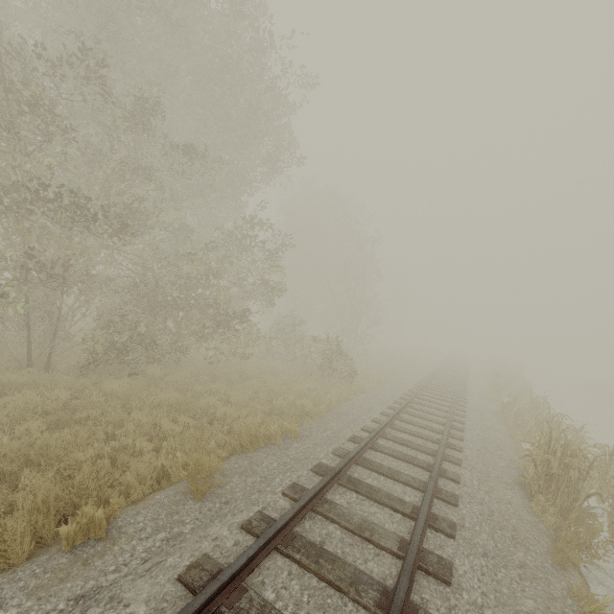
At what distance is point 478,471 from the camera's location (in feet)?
23.8

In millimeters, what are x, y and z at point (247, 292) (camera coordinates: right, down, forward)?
(-2626, -651, 13445)

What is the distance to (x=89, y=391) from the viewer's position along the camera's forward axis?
847 cm

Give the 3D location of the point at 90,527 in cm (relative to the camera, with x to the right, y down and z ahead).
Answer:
(-260, 264, 369)

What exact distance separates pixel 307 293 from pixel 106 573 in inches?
1027

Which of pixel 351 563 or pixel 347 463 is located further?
pixel 347 463

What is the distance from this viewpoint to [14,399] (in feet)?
22.2

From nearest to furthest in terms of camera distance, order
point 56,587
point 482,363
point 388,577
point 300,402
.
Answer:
1. point 56,587
2. point 388,577
3. point 300,402
4. point 482,363

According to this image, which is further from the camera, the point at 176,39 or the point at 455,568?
the point at 176,39

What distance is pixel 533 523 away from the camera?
5738 mm

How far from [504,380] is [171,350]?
2076 cm

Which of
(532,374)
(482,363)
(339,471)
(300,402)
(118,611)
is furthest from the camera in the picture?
(532,374)

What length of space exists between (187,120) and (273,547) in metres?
14.9

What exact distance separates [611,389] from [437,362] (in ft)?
90.5

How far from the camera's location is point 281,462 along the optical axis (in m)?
6.21

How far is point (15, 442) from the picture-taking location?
17.3 feet

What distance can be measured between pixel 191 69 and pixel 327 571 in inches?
643

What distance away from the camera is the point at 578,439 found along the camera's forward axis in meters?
10.9

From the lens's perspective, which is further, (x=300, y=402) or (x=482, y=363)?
(x=482, y=363)

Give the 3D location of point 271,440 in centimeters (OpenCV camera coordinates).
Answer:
(-83, 308, 707)

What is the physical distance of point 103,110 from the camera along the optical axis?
9586 mm

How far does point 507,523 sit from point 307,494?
12.6 feet
